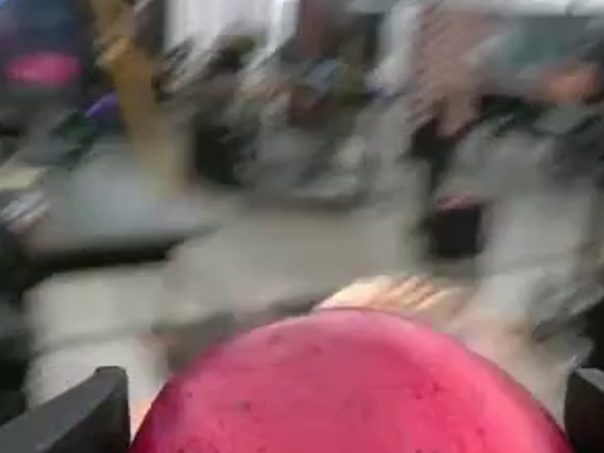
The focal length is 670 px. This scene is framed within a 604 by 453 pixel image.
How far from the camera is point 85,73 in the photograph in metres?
0.743

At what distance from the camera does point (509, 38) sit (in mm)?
4184

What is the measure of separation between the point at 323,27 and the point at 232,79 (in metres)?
0.742

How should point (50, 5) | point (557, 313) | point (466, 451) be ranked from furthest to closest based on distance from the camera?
point (557, 313), point (50, 5), point (466, 451)

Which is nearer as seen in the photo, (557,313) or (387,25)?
(557,313)

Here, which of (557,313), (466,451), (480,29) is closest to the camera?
(466,451)

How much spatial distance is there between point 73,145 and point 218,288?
2.072m

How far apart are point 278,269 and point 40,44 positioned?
2.828 meters

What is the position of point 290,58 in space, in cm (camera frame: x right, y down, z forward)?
(-8.2, -116.2, 478.6)

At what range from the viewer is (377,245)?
4153 millimetres

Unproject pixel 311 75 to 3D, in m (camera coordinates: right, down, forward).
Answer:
(0.062, -1.041, 4.756)

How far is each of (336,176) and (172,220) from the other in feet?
12.950

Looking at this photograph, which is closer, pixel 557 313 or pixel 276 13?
pixel 557 313

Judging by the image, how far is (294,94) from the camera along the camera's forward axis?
480.7cm

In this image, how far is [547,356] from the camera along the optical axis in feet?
9.289

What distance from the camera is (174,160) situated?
16.547 ft

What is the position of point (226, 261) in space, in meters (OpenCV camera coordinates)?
(-0.414, 0.196, 3.655)

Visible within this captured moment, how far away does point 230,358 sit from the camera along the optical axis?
91mm

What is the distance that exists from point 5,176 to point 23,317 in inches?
31.84

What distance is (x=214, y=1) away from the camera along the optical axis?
189.68 inches

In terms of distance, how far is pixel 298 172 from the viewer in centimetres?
490.0

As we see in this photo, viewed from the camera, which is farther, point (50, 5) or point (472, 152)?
point (472, 152)

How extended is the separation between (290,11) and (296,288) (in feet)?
7.471
